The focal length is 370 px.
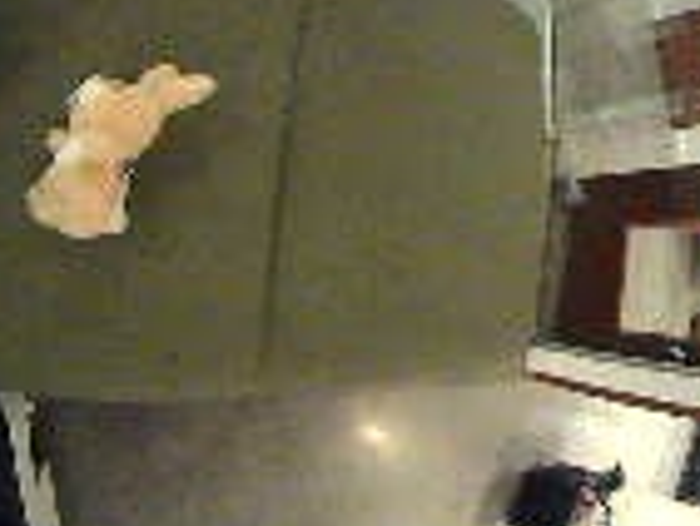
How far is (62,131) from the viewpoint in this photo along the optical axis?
0.853 feet

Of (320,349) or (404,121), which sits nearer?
(320,349)

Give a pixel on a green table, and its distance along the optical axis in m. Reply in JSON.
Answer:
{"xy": [350, 215], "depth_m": 0.462}

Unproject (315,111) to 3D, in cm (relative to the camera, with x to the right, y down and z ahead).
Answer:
(-4.2, -18.4, 42.8)

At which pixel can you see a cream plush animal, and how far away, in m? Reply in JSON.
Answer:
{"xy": [116, 146], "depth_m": 0.251}

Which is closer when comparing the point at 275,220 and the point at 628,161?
the point at 275,220

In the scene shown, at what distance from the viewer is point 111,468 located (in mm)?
707

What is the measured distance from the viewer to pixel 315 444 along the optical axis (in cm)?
96.6

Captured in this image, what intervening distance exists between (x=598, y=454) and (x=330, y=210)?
8.313 feet

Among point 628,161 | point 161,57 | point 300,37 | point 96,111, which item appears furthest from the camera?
point 628,161

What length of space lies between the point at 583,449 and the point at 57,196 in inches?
98.07

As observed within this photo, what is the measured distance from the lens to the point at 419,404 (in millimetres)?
1150

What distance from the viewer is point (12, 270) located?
27.2 cm

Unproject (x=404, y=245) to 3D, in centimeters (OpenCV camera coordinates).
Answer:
(7.6, -2.3, 51.1)

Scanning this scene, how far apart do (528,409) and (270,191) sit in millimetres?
1557

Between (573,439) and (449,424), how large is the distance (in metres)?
1.108

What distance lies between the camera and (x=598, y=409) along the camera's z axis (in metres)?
1.867

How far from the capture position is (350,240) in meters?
0.465

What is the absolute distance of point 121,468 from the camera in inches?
28.34
